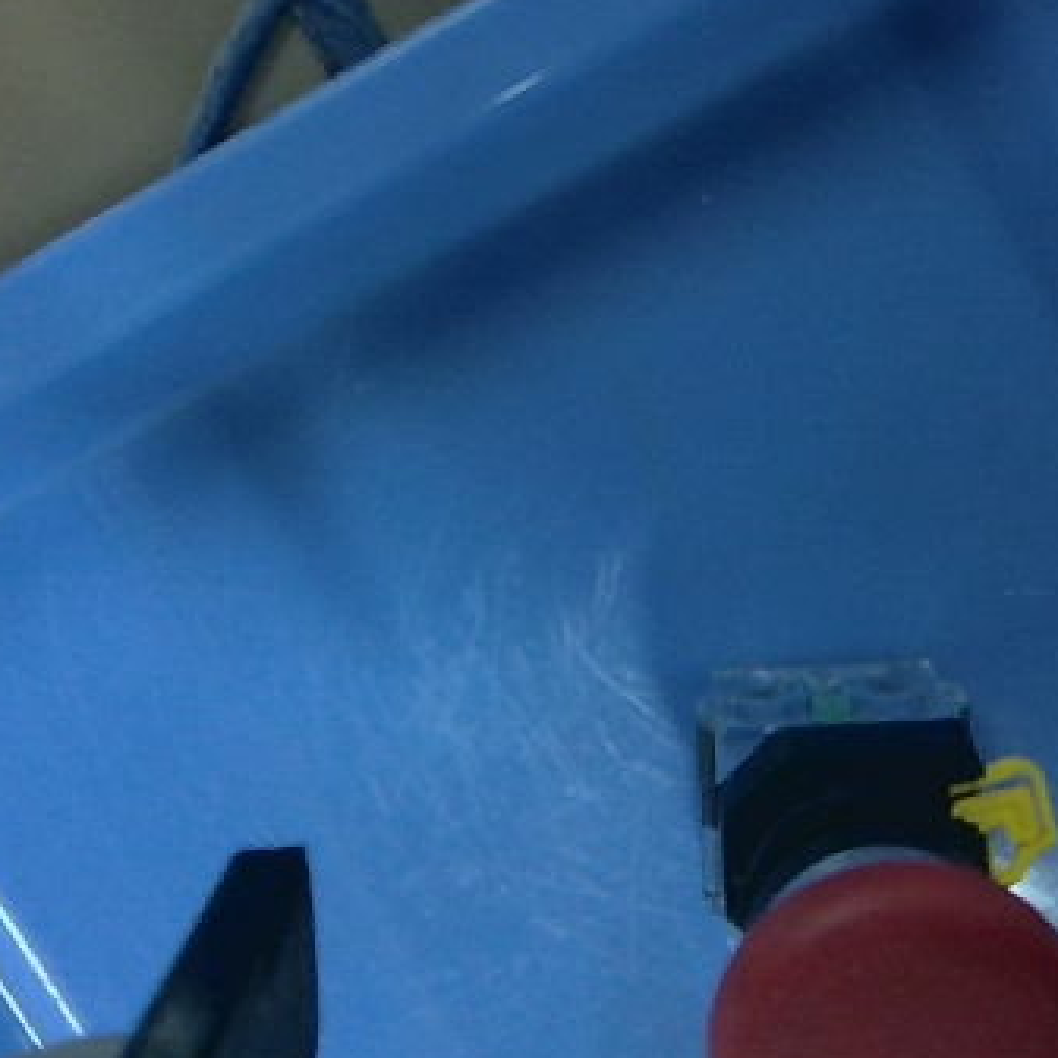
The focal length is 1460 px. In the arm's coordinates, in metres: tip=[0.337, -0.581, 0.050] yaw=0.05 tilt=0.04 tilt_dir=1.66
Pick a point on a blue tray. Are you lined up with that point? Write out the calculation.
Blue tray: pixel (980, 240)
Going straight down, the gripper lands at: (748, 872)
Gap right in the image ≈ 0.036 m
Gap up in the image ≈ 0.068 m
Image right, in the arm's axes = (cos(yaw), sin(yaw)) = (cos(0.05), sin(0.05)) = (0.999, 0.050)
Image up, in the arm's axes = (-sin(yaw), cos(yaw)) = (-0.050, 0.999)
Move = gap right × image right + gap up × image up = 0.036 × (0.999, 0.050) + 0.068 × (-0.050, 0.999) = (0.033, 0.070) m
New position = tip + move = (0.337, -0.581) + (0.033, 0.070) = (0.370, -0.511) m
Length of the move = √(0.033² + 0.070²) = 0.077 m
Lined up (within 0.02 m)? 0.077 ≥ 0.02, so no
